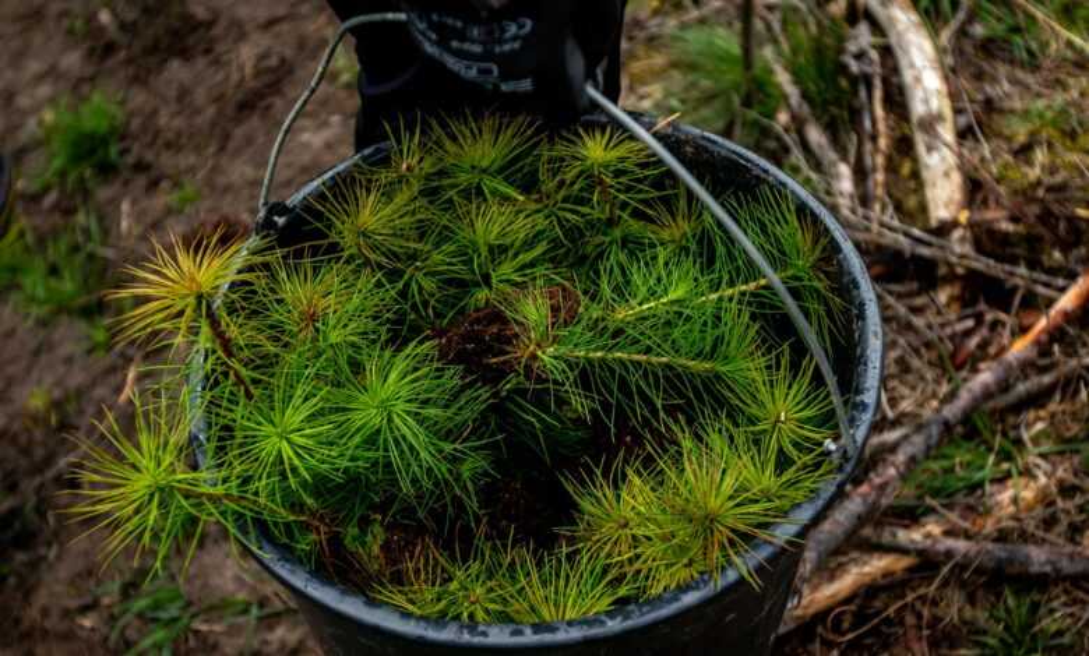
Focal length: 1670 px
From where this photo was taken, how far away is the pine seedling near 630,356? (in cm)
81
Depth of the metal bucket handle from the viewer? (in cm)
73
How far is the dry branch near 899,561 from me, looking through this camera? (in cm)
105
